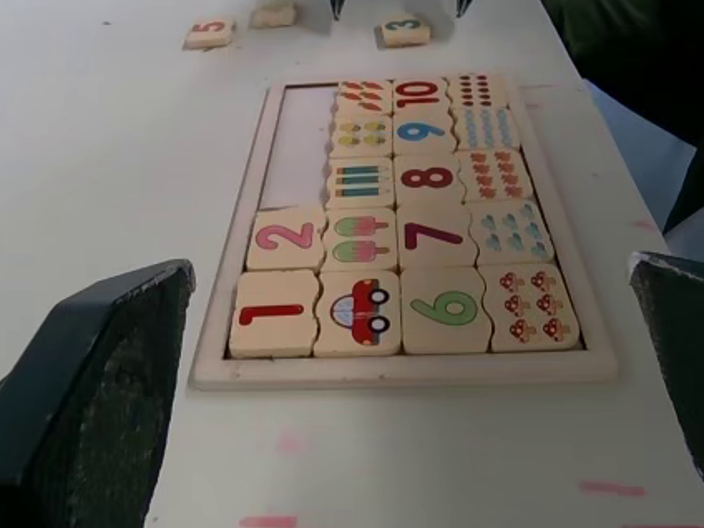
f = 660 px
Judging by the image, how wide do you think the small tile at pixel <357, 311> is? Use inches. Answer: The small tile at pixel <357, 311> is approximately 1 inch in width.
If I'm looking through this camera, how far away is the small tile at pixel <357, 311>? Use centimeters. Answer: In camera coordinates, the small tile at pixel <357, 311> has a depth of 22 centimeters.
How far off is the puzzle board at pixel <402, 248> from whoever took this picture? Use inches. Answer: The distance from the camera to the puzzle board at pixel <402, 248> is 9 inches.
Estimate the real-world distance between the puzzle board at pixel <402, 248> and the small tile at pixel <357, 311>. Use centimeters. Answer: The estimated distance from the small tile at pixel <357, 311> to the puzzle board at pixel <402, 248> is 3 centimeters.
